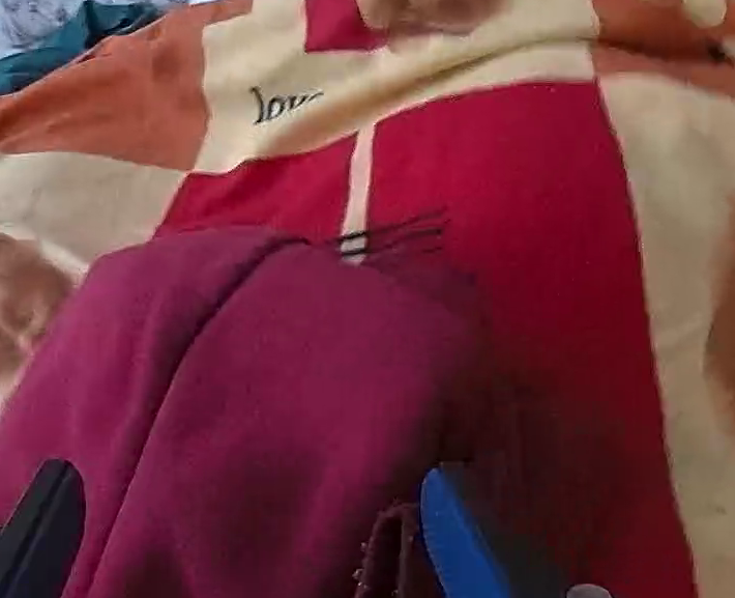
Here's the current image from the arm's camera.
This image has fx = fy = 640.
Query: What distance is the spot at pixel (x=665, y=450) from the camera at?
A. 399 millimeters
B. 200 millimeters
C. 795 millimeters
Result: B
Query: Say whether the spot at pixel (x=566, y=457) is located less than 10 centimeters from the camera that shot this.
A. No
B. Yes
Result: A
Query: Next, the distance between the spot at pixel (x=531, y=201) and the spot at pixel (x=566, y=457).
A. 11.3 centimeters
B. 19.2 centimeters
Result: A
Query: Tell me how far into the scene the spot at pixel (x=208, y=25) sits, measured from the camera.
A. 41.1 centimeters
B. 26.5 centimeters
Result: A
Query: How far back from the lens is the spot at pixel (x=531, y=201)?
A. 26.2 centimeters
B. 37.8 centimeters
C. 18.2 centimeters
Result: A
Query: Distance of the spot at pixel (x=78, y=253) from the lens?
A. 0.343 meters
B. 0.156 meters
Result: A
